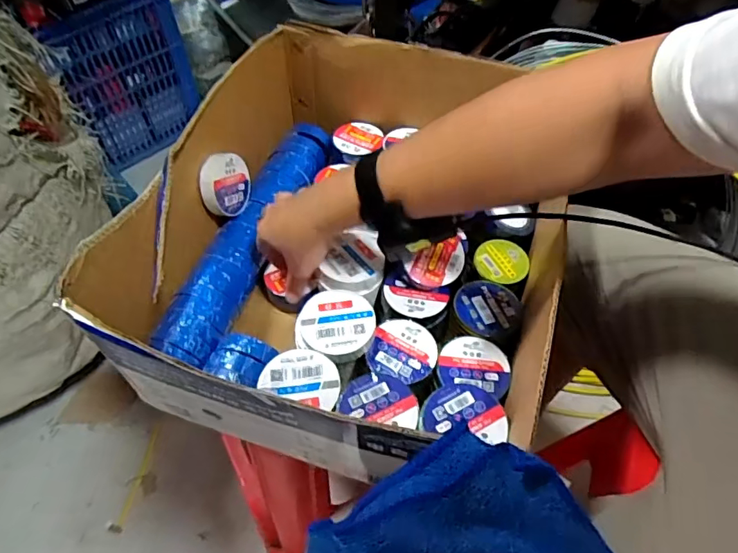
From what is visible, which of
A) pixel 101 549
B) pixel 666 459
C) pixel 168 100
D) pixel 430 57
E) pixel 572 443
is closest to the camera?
pixel 666 459

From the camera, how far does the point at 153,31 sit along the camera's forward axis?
112.4cm

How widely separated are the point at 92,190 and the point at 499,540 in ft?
2.71

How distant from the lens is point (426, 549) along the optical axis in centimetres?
23.8

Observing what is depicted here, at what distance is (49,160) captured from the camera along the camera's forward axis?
710 mm

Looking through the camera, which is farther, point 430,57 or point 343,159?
point 343,159

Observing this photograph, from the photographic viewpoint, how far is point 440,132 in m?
0.34

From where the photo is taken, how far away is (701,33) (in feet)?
0.83

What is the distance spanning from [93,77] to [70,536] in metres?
0.90

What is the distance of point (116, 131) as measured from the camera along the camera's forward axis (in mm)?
1211

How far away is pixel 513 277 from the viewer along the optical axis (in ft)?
1.72

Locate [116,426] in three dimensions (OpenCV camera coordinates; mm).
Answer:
(-462, 274, 921)

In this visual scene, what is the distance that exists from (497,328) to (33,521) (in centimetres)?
83.1

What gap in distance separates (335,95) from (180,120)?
2.781ft

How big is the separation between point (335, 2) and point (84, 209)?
1.07 m

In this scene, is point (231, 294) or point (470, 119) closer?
point (470, 119)

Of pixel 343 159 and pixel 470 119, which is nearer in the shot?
pixel 470 119

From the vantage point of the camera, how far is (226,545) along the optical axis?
0.83m

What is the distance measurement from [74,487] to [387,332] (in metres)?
0.72

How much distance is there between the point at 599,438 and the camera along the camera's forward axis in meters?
0.58

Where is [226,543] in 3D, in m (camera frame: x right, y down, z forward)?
(-0.236, 0.442, 0.836)

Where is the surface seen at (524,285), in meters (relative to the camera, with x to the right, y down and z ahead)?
(0.162, 0.010, 0.524)

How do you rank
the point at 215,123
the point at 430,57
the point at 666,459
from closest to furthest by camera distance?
the point at 666,459 → the point at 430,57 → the point at 215,123
